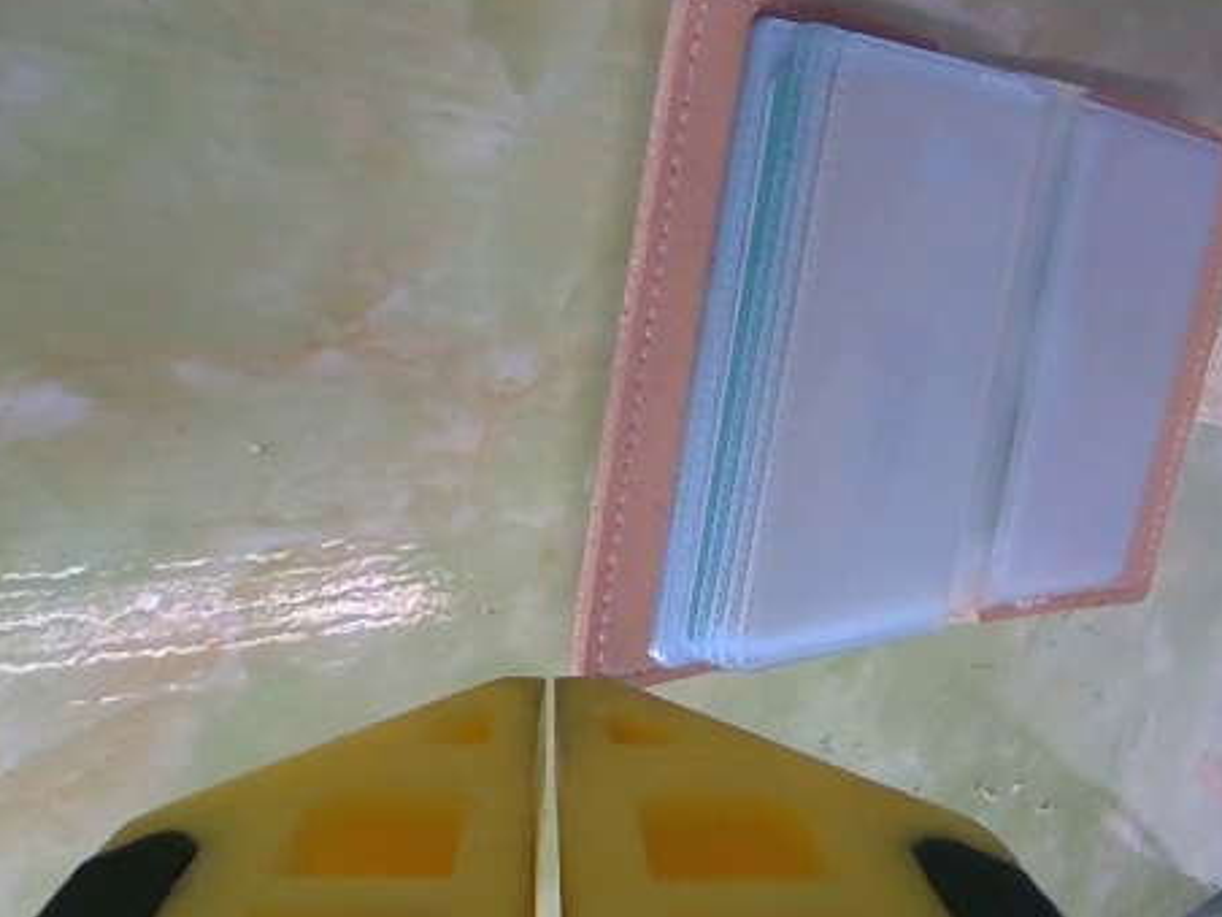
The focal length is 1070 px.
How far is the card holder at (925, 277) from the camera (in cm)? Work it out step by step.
True size ≈ 9.5 cm
Opposite edges: (861, 643), (967, 63)
Size in the image = sqrt((967 - 861)^2 + (643 - 63)^2) = 590 px
Distance = focal length * true size / size in the image = 1070 * 9.5 / 590 = 17.2 cm
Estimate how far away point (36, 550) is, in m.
0.111
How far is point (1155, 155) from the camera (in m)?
0.202
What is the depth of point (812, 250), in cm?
15.2
